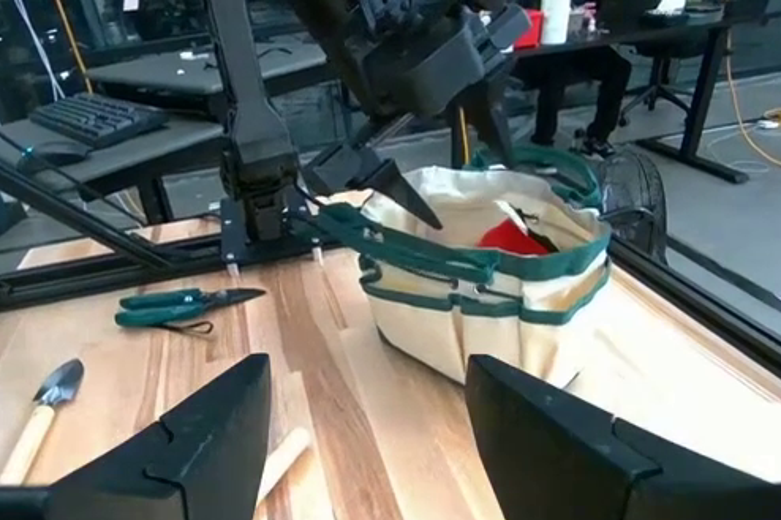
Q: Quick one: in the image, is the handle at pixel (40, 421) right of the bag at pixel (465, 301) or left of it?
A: left
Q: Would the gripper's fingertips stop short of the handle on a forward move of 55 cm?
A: No.
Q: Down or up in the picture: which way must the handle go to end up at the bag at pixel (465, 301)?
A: up
